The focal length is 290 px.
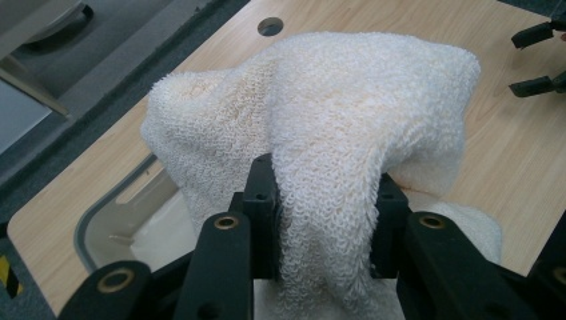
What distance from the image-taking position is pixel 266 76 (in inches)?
4.64

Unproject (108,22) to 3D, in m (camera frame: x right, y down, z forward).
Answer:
(-0.953, -0.757, 1.570)

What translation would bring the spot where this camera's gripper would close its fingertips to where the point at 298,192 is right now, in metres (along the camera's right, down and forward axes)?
(-0.005, 0.002, -0.032)

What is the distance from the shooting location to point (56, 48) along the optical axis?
1547 mm

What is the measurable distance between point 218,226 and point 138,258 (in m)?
0.390

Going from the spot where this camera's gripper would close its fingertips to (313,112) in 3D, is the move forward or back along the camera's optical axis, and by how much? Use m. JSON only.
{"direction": "back", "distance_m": 0.023}

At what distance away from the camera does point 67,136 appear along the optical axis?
1.304 meters

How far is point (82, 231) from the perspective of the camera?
333 millimetres

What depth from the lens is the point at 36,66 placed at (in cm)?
151.2

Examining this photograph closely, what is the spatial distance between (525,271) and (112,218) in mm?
493

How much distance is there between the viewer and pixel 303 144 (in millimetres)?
88

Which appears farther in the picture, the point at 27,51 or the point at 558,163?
the point at 27,51

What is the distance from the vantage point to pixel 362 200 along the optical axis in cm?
7.5

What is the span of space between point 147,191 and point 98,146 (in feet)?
0.592

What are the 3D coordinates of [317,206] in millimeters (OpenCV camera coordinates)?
(9, 12, 77)

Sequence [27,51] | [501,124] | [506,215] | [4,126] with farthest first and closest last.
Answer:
[27,51], [4,126], [501,124], [506,215]

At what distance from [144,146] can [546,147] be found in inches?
22.71

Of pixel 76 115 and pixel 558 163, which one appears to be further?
pixel 76 115

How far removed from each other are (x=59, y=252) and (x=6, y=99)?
3.631ft

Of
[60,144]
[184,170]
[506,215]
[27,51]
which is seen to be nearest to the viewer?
[184,170]

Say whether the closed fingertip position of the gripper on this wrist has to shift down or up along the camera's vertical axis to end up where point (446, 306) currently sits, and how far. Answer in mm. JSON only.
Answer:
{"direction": "down", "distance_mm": 18}

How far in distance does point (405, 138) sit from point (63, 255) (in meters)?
0.507

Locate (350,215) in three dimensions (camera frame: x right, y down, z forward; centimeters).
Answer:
(1.7, 1.4, 7.4)

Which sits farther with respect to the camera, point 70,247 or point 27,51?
point 27,51

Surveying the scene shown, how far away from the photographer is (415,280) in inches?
2.74

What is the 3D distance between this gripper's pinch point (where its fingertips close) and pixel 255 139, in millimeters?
29

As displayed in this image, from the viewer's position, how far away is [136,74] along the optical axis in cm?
141.3
